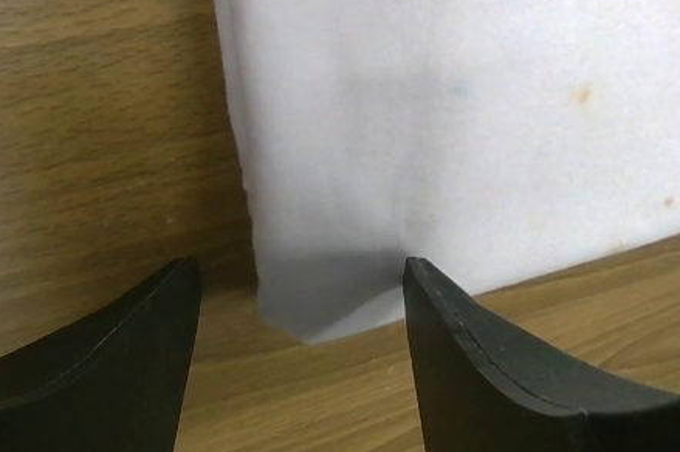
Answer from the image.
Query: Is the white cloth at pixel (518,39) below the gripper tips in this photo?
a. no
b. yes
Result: a.
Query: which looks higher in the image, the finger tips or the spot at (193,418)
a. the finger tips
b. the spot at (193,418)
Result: a.
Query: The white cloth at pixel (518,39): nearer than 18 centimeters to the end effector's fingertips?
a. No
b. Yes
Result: b.
